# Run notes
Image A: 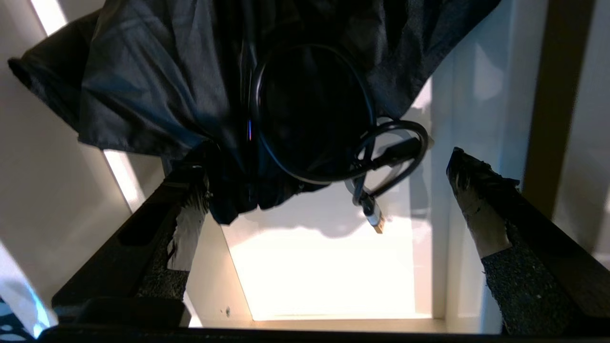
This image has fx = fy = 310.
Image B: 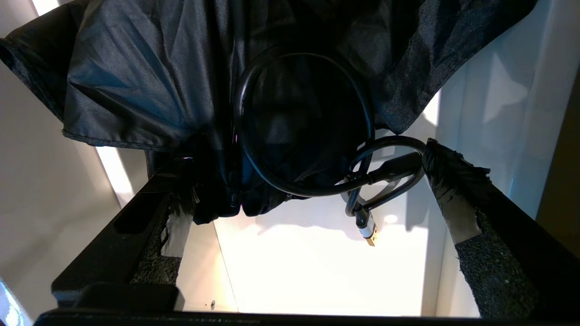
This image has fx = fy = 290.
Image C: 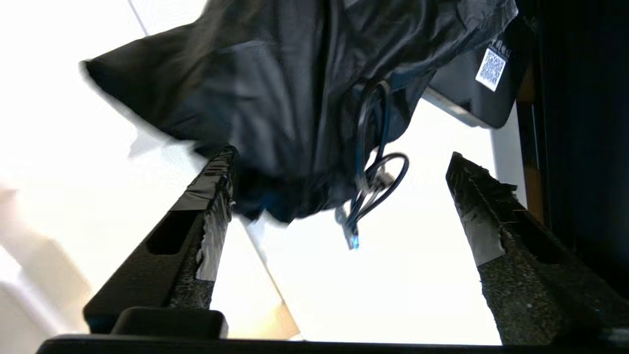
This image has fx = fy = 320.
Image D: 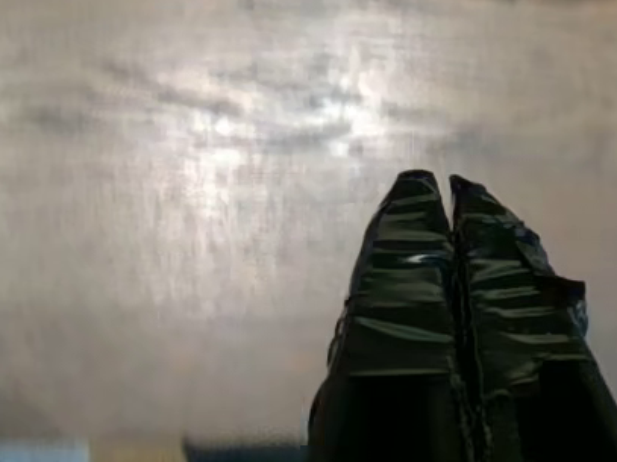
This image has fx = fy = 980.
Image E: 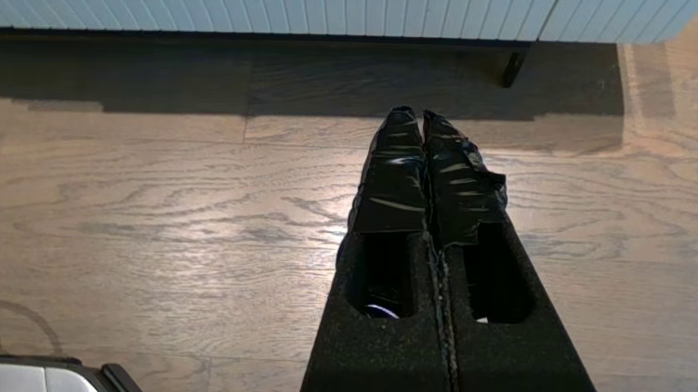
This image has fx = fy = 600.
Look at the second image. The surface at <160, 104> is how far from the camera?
Around 4.6 inches
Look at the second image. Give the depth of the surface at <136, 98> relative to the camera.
Around 4.6 inches
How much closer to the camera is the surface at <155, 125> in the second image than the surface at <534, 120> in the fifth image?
24.5 inches
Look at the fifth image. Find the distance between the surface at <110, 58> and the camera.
Around 30.8 inches
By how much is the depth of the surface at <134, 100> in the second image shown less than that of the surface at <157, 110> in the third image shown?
0.8 inches
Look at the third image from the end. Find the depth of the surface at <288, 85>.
Around 5.6 inches
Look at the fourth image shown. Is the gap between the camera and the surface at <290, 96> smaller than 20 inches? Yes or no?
No
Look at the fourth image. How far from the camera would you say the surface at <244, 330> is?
Around 28.7 inches
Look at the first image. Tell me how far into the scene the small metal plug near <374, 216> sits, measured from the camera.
Around 8.4 inches
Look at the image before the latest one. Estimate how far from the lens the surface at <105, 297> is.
Around 28.4 inches
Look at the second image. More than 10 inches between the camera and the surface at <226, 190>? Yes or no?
No
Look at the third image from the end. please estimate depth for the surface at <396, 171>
Around 10.5 inches
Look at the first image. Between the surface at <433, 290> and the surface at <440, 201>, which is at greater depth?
The surface at <433, 290>
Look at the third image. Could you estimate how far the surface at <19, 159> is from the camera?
Around 10.8 inches
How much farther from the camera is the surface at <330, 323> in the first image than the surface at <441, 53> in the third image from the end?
4.2 inches
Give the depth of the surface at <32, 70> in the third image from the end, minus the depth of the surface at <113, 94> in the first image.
5.9 inches
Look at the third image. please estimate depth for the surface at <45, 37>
Around 10.0 inches
